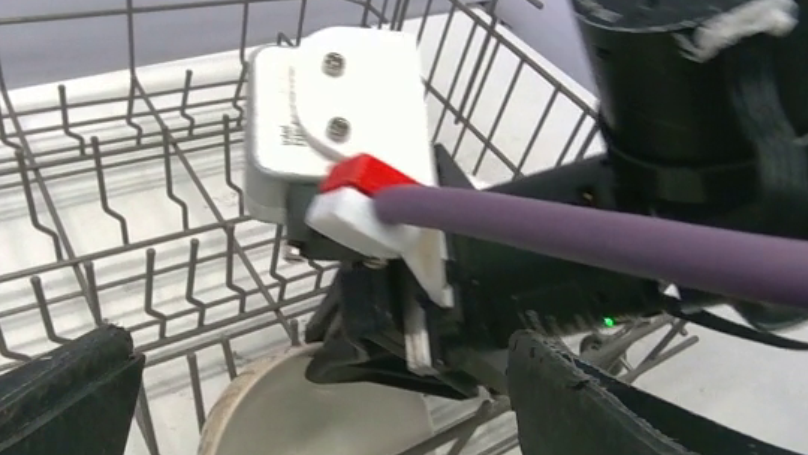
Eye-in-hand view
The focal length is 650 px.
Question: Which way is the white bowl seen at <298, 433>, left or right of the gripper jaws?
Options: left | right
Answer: left

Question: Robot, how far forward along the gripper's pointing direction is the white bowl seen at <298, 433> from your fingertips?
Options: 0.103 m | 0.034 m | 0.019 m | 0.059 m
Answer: 0.059 m

